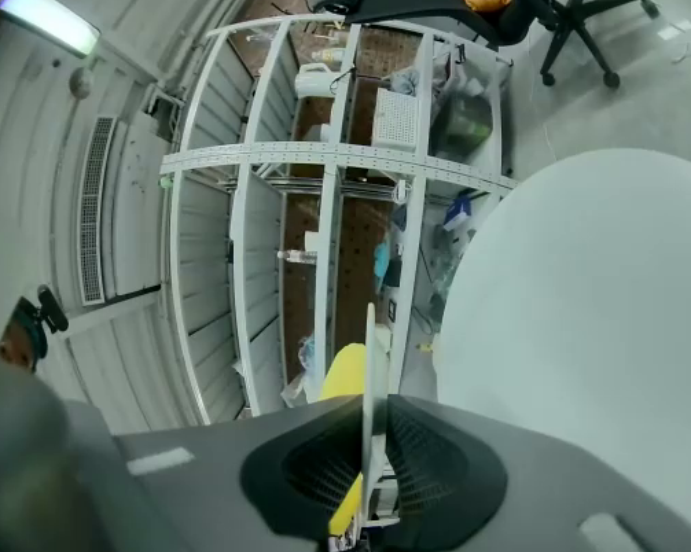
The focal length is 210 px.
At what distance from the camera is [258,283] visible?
123.6 cm

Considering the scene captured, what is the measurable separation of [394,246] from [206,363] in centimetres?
143.1

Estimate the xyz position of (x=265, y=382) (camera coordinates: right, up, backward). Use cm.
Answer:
(-54.5, -68.7, -125.4)

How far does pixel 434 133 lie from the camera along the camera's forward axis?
104.1cm

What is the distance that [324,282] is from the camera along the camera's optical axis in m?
0.959

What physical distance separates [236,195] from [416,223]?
851mm

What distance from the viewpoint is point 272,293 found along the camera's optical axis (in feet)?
4.845

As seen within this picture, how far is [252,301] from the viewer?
1144 millimetres

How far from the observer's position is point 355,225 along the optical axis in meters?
1.517

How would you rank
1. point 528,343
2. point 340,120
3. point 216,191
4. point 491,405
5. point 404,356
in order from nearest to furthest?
point 528,343 < point 491,405 < point 340,120 < point 404,356 < point 216,191

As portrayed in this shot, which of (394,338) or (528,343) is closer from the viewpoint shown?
(528,343)

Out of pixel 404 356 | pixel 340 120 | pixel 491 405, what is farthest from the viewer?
pixel 404 356

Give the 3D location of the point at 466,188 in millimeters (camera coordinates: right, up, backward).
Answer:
(728, 561, -1111)

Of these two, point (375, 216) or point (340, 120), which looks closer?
point (340, 120)

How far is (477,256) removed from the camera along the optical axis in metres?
0.279

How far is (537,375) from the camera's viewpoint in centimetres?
14.1

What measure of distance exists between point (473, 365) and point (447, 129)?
3.900 ft

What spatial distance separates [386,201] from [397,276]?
2.339ft

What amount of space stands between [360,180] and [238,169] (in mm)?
929

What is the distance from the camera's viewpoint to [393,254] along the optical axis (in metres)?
1.081

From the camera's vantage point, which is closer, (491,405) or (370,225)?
(491,405)

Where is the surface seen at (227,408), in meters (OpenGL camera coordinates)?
(-0.997, -1.037, -1.417)

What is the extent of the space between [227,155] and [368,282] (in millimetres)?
1192
